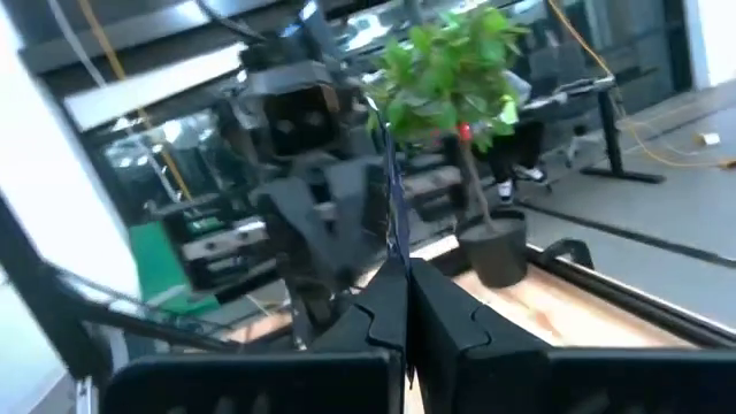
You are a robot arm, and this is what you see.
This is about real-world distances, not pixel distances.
Query: So how far is the spot at (547,121) from the spot at (692,186)? A rough figure will do.
Result: Around 1.1 m, point to point.
Query: So how far is the spot at (21,322) from the spot at (135,158)? A rough figure will do.
Result: Around 1.5 m, point to point.
Query: So how far is the spot at (292,131) from the spot at (467,122)? A rough figure will do.
Result: Around 0.3 m, point to point.
